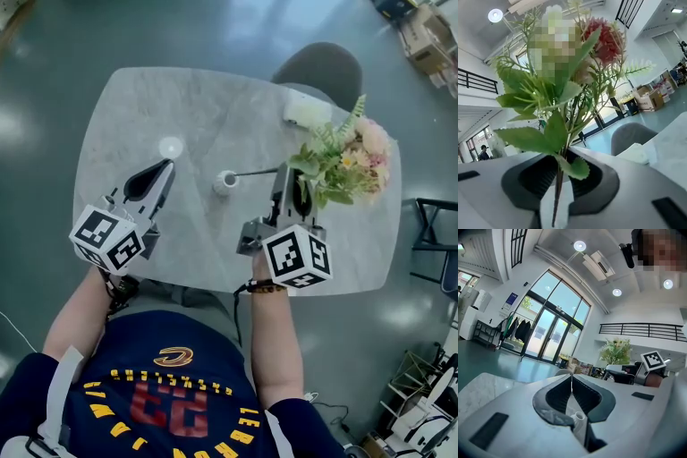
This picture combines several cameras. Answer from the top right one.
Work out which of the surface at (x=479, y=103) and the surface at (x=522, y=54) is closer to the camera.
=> The surface at (x=479, y=103)
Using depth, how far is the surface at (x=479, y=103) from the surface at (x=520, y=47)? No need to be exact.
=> 288cm
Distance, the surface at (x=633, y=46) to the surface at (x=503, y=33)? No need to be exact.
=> 586cm
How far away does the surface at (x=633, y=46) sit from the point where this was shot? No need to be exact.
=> 268cm
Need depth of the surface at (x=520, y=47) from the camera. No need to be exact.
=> 286cm
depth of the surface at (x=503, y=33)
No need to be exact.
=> 246cm
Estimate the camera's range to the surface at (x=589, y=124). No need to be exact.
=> 322cm
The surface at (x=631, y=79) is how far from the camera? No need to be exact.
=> 293cm
